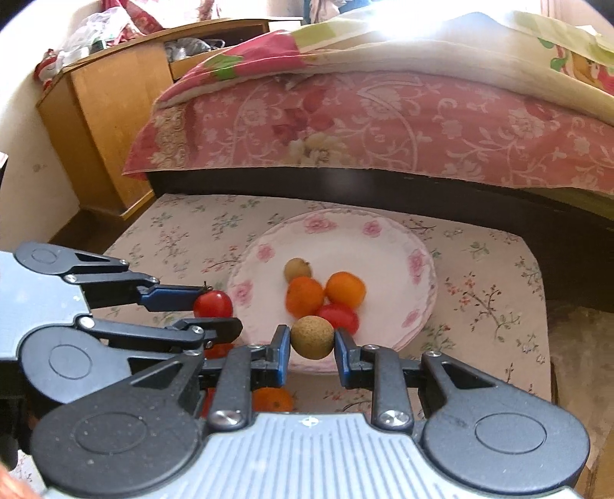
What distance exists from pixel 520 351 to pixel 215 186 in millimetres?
453

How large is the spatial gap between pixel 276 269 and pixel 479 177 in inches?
9.47

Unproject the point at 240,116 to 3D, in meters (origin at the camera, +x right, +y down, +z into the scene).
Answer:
(-0.094, -0.205, 0.345)

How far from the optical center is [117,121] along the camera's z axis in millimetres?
629

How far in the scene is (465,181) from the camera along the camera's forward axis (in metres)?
0.272

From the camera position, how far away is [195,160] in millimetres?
405

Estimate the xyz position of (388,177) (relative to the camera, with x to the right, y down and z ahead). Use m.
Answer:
(0.091, -0.103, 0.311)

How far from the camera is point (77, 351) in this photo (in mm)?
82

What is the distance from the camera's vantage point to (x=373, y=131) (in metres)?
0.290

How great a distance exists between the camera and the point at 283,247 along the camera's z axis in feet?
0.992

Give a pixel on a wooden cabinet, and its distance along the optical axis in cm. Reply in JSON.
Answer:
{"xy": [104, 115], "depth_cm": 58.1}

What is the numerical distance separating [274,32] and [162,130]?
243 mm

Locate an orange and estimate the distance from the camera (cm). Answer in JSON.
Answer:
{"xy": [273, 399], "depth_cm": 18.5}

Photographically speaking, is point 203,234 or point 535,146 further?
point 203,234

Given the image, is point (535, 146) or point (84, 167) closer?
point (535, 146)

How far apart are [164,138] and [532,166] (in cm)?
52.6

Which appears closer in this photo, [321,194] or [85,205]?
[321,194]

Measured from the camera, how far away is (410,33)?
223 millimetres

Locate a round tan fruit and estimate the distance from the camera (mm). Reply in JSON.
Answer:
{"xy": [312, 337], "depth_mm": 135}

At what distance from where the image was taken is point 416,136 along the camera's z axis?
0.272m
